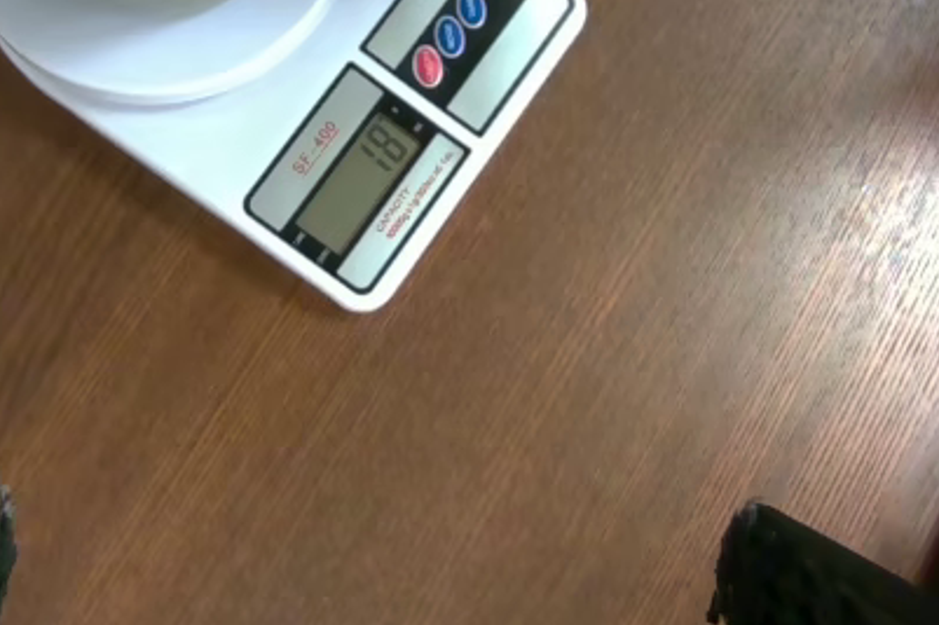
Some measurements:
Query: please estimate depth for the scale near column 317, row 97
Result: 27.9 centimeters
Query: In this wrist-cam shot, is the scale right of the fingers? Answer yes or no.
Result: No
